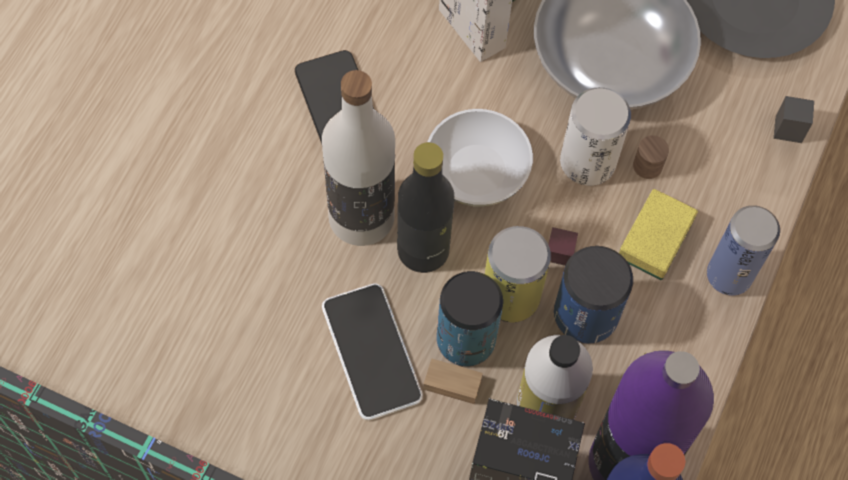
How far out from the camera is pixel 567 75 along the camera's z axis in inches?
69.06

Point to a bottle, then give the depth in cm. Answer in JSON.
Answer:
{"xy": [359, 166], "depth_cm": 149.4}

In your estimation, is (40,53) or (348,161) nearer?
(348,161)

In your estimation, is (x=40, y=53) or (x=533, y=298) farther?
(x=40, y=53)

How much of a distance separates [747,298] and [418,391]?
389 millimetres

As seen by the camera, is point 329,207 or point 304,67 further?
point 304,67

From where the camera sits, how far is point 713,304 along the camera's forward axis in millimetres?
1649

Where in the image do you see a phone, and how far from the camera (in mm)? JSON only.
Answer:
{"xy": [372, 352], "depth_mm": 1608}

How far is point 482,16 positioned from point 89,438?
719mm

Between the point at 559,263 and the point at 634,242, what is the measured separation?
0.088 meters

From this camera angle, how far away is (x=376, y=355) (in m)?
1.607

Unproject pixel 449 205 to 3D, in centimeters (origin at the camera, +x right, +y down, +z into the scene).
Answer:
(2.7, -3.6, 153.3)

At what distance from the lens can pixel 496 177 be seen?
1704mm

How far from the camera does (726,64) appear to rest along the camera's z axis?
1778 millimetres

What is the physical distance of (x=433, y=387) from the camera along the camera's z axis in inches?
62.36

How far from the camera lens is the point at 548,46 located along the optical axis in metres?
1.758

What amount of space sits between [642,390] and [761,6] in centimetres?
67.6

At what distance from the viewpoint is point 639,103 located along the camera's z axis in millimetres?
1725

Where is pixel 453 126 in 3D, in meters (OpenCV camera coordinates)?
(0.034, -0.132, 1.706)
